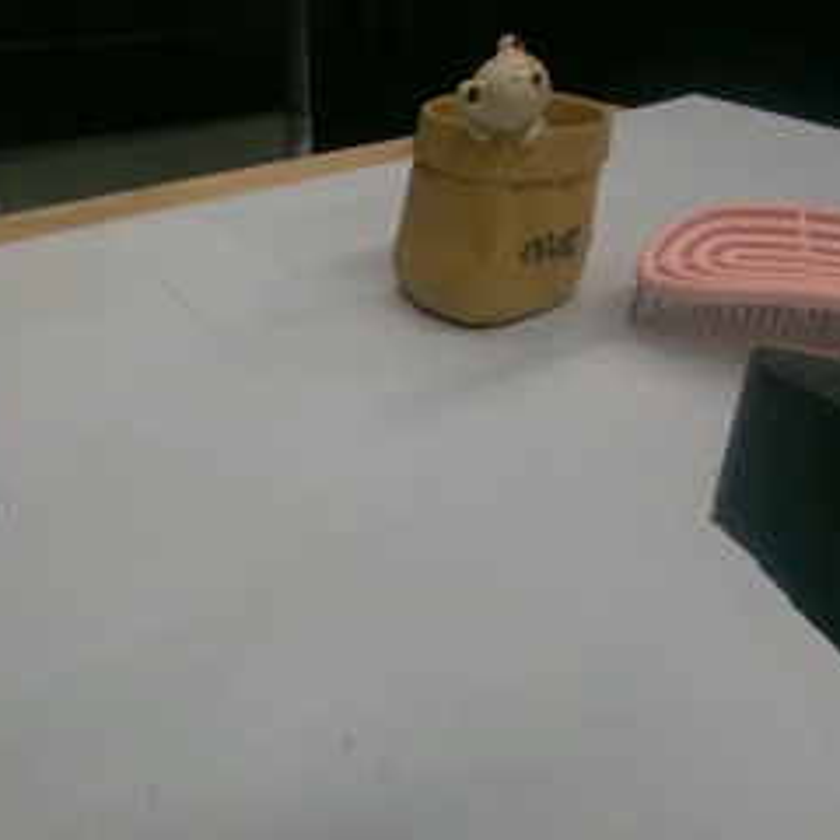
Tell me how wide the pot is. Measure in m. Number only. 0.072
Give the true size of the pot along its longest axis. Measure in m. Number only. 0.102
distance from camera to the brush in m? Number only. 0.281
